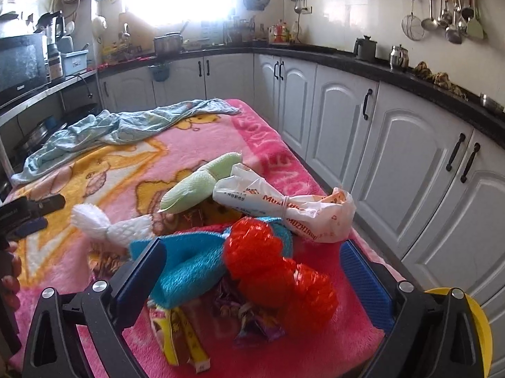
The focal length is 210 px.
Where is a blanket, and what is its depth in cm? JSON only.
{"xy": [126, 180], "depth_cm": 35.5}
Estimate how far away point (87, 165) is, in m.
0.40
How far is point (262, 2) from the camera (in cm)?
165.6
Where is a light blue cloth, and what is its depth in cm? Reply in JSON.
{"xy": [122, 128], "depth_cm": 48.3}
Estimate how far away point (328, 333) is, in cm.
15.8
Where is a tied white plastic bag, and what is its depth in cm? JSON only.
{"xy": [318, 218], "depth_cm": 21.6}
